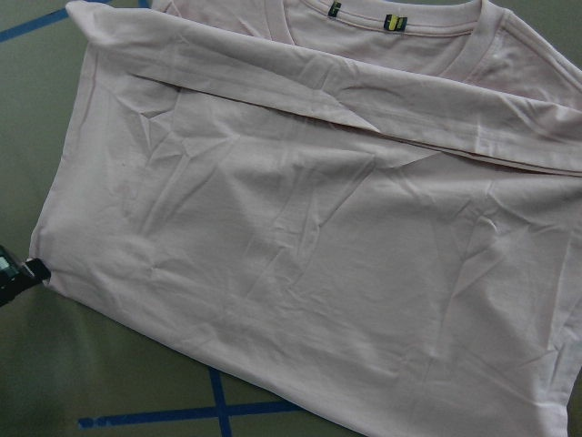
1. How far does the spot at (30, 16) lie from the point of view of this shot in inches? A rough figure will do.
Depth: 16 inches.
2. If I'm looking through this camera, how far away is the spot at (568, 290) in inches? A rough figure will do.
The spot at (568, 290) sits about 12 inches away.
3. Need depth of the spot at (560, 242) from the camera. In inches, please. A rough figure will do.
The depth is 12 inches.
4. Let me check the distance from the spot at (93, 75) to the spot at (491, 28). In inches, please. A rough figure will do.
Best guess: 14 inches.
5. Figure out whether the spot at (491, 28) or the spot at (197, 209) is nearer the camera.
Should be the spot at (491, 28).
6. Give the depth of the spot at (19, 329) relative to the camera. In inches, please. A rough figure will do.
Approximately 17 inches.
